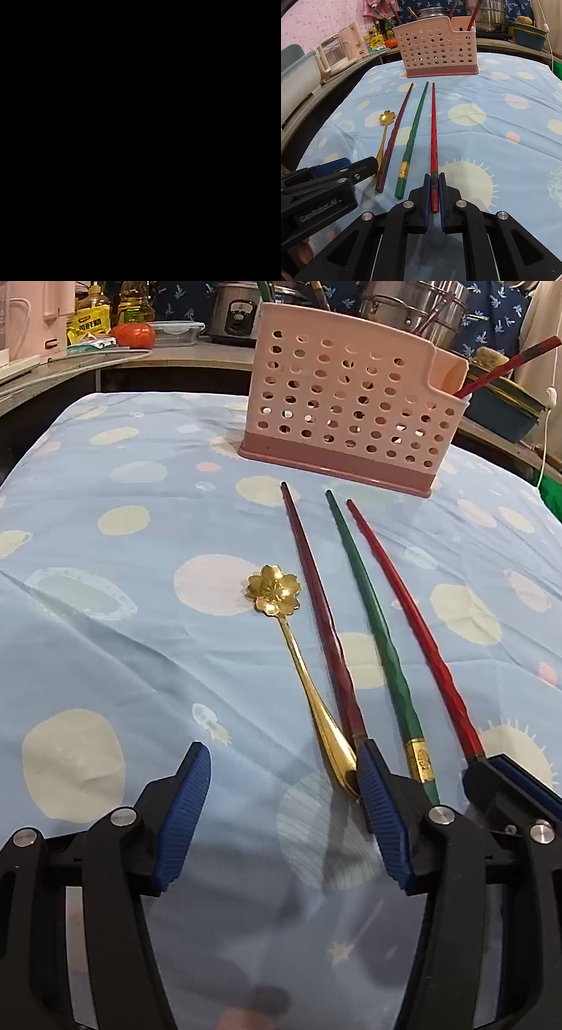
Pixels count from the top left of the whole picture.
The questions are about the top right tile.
the red chopstick at (434,138) distance to camera - 158mm
camera depth of the surface at (447,30) - 205mm
distance from camera to the surface at (471,36) - 202mm
the surface at (517,107) camera depth - 164mm
depth reading for the surface at (511,176) - 105mm
the surface at (488,167) depth from viewpoint - 120mm
the surface at (442,101) camera depth - 212mm
the surface at (469,133) depth (from camera) - 154mm
